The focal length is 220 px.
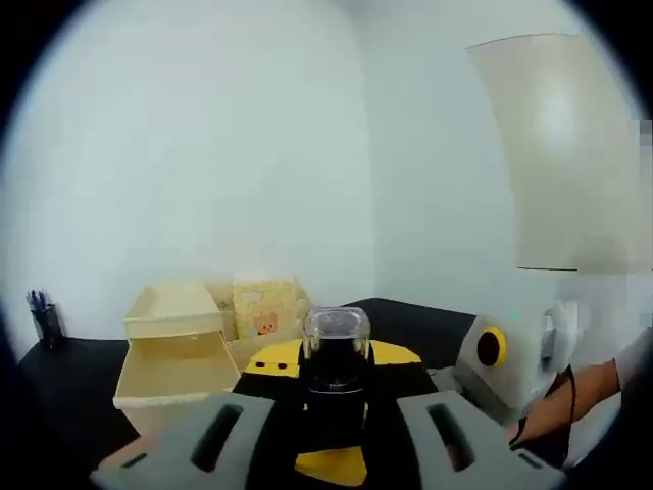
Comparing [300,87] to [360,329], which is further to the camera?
[300,87]

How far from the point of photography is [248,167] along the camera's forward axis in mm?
516

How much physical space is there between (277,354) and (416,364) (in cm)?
6.4

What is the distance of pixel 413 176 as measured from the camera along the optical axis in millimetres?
672

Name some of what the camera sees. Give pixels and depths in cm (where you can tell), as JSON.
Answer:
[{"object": "cosmetic bottle", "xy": [335, 370], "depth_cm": 8.3}, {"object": "pen holder", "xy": [42, 325]}, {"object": "dark worktop", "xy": [62, 390]}, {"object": "pale wooden organizer", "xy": [176, 370], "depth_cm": 18.8}]

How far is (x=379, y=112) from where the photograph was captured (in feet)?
2.455

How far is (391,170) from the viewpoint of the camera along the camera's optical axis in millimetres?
737

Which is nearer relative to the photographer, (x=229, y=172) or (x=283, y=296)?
(x=283, y=296)

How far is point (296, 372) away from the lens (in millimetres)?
78

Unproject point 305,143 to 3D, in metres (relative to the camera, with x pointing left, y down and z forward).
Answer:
(0.077, -0.320, 0.619)

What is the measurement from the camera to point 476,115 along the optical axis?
0.465m

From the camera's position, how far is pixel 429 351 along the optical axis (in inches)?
14.65

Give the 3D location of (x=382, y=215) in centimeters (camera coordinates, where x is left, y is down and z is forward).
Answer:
(-19.3, -11.1, 78.4)

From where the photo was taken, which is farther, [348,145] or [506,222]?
[348,145]

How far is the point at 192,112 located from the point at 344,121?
0.532 meters

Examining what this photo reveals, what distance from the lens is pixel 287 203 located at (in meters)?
0.590

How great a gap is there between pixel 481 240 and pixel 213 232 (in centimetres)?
72.0

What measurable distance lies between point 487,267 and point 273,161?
68.4 centimetres
